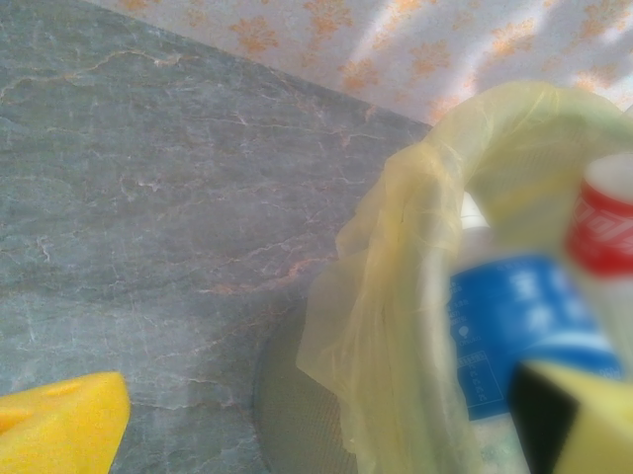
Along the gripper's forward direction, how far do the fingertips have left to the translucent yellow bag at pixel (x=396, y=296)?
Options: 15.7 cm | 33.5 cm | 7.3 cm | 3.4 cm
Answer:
3.4 cm
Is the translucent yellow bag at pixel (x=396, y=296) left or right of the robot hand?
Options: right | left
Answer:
right
